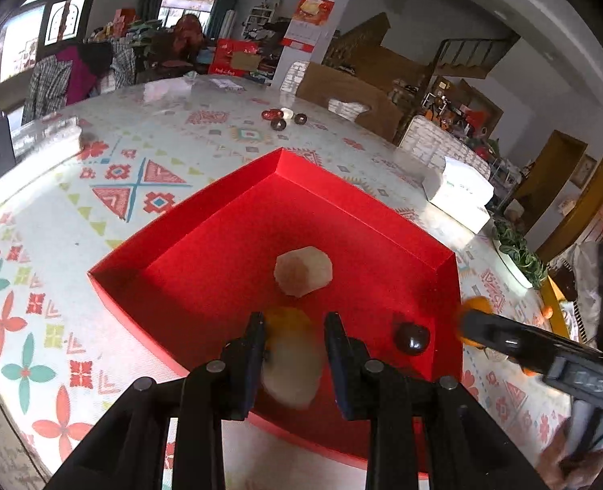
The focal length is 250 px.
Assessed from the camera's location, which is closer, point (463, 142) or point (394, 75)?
point (463, 142)

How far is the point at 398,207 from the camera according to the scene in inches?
13.74

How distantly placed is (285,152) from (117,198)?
18.4cm

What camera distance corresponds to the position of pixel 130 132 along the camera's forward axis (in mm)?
264

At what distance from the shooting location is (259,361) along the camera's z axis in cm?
9.1

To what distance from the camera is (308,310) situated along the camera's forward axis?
0.171 meters

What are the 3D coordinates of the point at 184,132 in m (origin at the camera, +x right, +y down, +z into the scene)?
(-0.166, -0.162, 0.299)

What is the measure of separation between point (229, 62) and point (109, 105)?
7.893 feet

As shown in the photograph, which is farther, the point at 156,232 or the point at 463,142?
the point at 463,142

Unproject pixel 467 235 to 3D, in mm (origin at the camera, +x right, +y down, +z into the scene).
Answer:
(323, -21, 403)

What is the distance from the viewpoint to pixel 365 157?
46.1 cm

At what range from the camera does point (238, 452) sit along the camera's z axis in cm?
9.4

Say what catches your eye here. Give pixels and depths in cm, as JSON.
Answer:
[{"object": "dark round fruit", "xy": [411, 338], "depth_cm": 15.9}, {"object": "pale chunk", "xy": [303, 270], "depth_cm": 16.0}]

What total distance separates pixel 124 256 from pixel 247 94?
58.3cm

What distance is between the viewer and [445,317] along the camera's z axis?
196mm

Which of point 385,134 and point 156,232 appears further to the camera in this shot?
point 385,134

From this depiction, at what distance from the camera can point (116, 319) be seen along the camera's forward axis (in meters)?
0.117

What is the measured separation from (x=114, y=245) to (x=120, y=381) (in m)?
0.103
